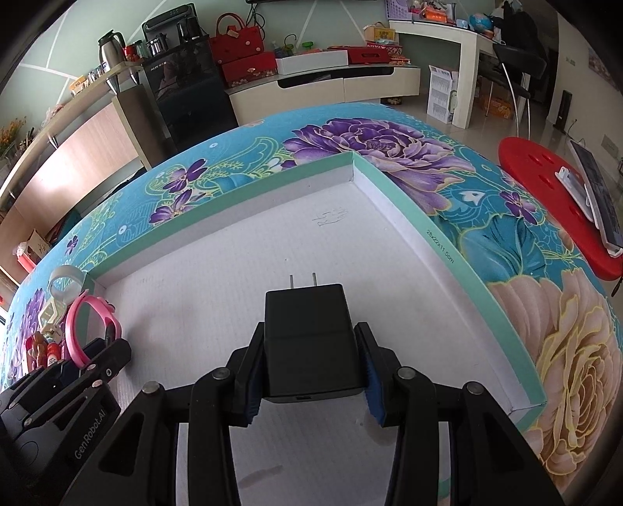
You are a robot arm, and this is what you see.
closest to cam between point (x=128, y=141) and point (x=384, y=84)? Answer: point (x=128, y=141)
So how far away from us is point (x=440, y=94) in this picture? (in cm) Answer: 107.4
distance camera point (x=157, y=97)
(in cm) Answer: 71.6
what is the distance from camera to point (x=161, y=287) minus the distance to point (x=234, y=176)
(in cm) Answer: -7.4
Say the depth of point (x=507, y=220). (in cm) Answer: 15.7
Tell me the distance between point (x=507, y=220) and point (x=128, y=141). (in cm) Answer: 155.0
